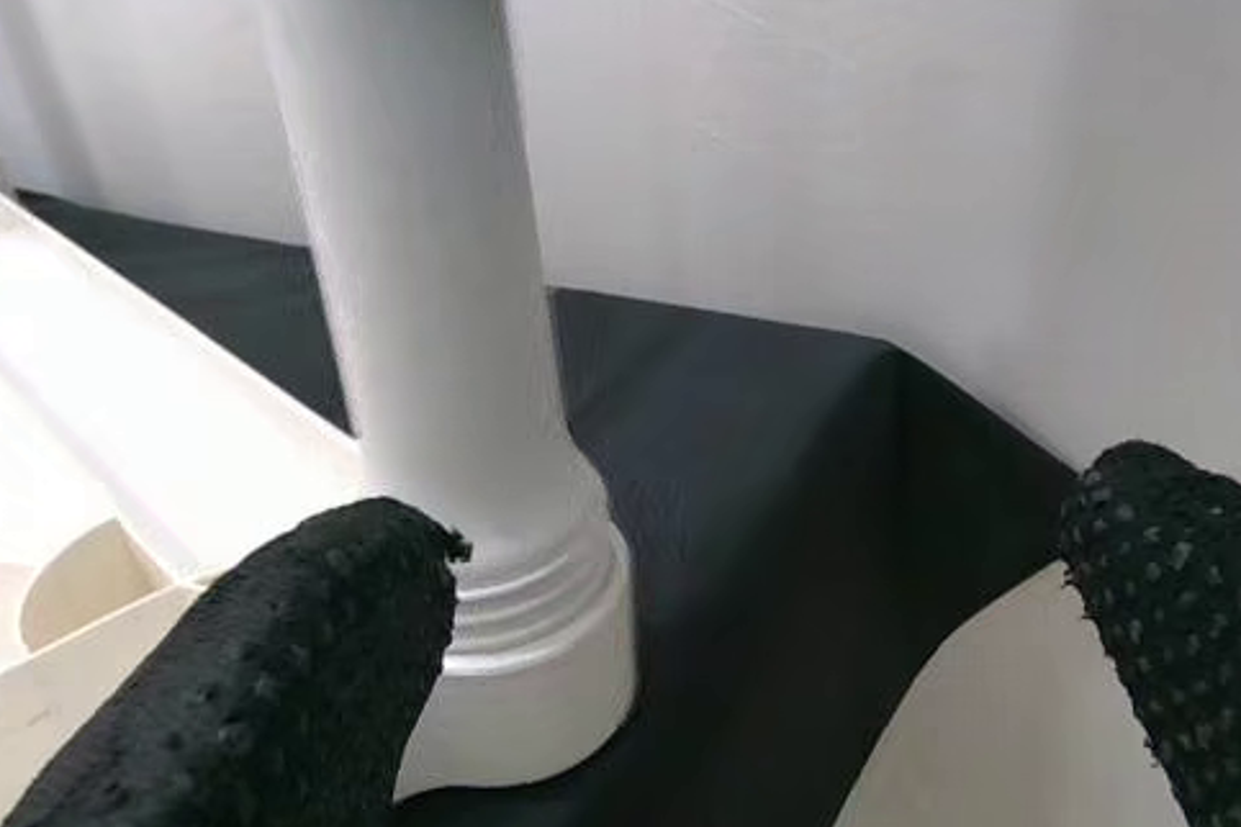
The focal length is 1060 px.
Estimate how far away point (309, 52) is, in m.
0.154
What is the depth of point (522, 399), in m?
0.193
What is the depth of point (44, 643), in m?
0.224
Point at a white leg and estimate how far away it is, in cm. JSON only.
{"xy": [391, 68], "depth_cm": 15.4}
